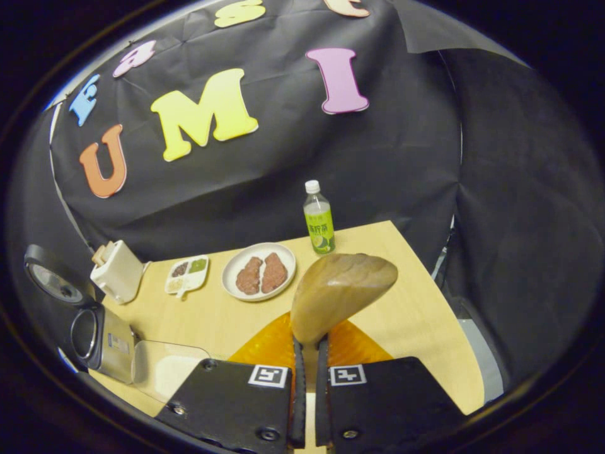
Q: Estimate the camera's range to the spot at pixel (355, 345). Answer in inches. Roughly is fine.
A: The spot at pixel (355, 345) sits 3 inches from the camera.
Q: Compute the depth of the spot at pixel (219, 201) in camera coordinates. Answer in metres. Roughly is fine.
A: Looking through the camera, the spot at pixel (219, 201) is about 0.68 metres away.
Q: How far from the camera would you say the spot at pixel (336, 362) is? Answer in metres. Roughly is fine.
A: From the viewpoint of this photo, the spot at pixel (336, 362) is 0.07 metres away.
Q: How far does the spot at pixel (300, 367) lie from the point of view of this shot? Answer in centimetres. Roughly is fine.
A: Along the camera's viewing axis, the spot at pixel (300, 367) is 7 centimetres out.
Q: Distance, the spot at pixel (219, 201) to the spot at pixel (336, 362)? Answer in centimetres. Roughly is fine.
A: The spot at pixel (219, 201) and the spot at pixel (336, 362) are 71 centimetres apart.
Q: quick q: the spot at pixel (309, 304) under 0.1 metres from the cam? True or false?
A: True.
